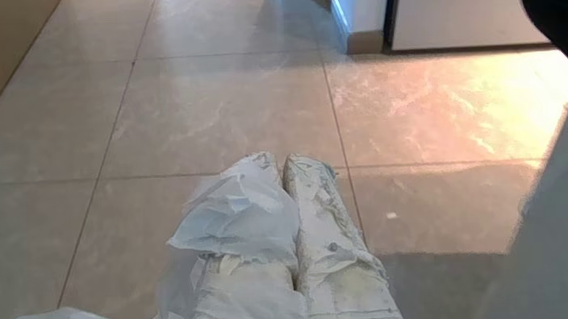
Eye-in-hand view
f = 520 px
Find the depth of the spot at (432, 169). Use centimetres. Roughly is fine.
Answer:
126 cm
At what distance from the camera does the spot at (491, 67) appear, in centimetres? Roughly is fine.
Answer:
164 cm
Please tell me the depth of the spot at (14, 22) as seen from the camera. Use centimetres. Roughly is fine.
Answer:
169 cm
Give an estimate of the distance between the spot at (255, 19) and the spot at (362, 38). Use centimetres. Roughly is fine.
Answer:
45 cm
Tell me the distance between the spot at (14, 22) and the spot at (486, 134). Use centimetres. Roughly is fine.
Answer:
149 cm
